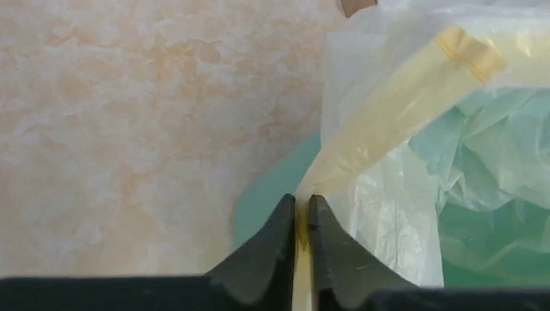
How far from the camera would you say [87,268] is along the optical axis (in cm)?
37.1

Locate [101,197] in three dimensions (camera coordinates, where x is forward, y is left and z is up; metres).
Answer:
(0.389, 0.155, -0.038)

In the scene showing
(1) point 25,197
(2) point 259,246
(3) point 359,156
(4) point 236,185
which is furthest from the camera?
(4) point 236,185

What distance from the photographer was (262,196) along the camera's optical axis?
436mm

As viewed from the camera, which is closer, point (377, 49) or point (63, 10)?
point (377, 49)

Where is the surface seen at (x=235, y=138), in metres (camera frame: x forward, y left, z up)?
(0.450, 0.040, 0.018)

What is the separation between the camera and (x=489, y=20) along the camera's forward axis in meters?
0.15

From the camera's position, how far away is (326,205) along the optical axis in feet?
0.44

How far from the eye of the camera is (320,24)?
1.742ft

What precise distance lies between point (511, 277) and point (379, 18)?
231mm

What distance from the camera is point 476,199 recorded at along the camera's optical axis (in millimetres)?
286

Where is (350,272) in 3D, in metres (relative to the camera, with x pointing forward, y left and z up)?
(0.080, -0.014, -0.022)

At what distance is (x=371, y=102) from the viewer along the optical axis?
0.14 meters

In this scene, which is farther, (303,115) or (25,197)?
(303,115)

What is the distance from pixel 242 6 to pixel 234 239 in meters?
0.27

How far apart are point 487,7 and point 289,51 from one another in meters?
0.36

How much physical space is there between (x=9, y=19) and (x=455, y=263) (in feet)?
1.46

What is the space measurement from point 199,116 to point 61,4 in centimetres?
17.0

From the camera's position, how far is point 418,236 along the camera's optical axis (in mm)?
170

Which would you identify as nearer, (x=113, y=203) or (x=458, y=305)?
(x=458, y=305)

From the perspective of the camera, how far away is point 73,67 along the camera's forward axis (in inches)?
16.15

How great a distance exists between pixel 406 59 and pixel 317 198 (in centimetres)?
5.7

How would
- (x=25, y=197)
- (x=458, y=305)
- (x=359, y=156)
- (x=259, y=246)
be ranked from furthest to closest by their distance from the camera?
(x=25, y=197) > (x=359, y=156) > (x=259, y=246) > (x=458, y=305)
